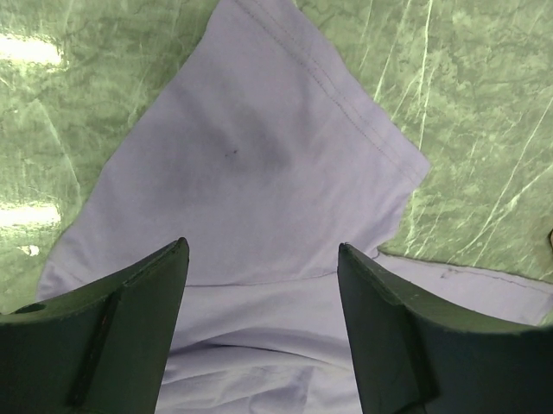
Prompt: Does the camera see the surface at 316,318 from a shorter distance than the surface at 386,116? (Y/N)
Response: N

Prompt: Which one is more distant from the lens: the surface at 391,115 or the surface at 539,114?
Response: surface at 539,114

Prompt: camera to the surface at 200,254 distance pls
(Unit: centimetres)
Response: 21

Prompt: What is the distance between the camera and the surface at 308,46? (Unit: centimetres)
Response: 19

